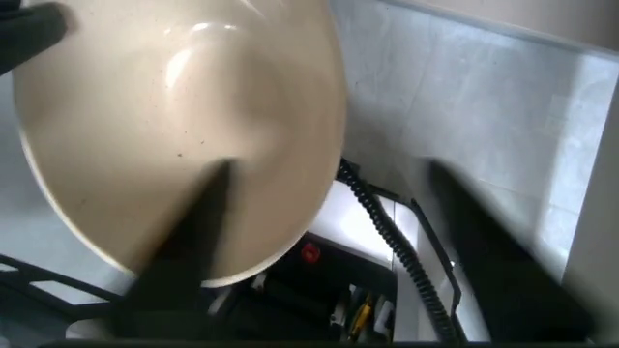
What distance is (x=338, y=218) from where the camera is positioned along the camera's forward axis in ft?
1.51

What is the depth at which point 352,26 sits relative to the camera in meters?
0.66

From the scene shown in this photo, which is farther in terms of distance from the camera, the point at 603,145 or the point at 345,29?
the point at 345,29

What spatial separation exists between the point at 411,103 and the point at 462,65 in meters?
0.12

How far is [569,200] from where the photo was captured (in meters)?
0.60

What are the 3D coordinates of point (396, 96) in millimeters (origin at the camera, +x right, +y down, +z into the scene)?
(183, -157, 655)

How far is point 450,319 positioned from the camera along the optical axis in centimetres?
43.5

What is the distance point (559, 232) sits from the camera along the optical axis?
0.61m

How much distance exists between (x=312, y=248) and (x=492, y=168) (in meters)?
0.41

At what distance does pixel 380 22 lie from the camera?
0.64m

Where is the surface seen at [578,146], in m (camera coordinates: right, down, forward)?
(0.505, -0.047, 0.586)

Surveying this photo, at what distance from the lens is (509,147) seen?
615mm

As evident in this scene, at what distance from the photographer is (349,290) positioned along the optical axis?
1.592 feet

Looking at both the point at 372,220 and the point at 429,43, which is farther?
the point at 429,43

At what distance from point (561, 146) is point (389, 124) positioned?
32.0 centimetres

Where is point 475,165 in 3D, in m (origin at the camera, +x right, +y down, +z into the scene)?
(0.336, -0.013, 0.634)

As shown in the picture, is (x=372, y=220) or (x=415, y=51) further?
(x=415, y=51)

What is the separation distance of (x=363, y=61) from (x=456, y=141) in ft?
0.82

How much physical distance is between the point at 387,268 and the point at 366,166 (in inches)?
10.83

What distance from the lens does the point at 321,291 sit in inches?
19.26

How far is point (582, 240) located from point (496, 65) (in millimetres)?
342
